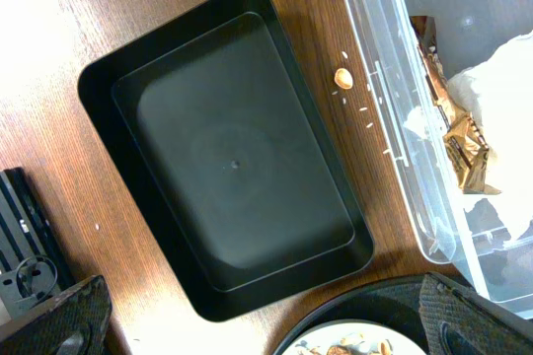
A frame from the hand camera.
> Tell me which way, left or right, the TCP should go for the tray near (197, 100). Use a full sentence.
Compared with the jaws, the tray near (197, 100) is off to the left.
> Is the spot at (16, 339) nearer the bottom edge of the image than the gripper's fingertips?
Yes.
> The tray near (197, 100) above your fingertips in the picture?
Yes.
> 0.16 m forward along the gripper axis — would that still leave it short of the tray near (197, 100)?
yes
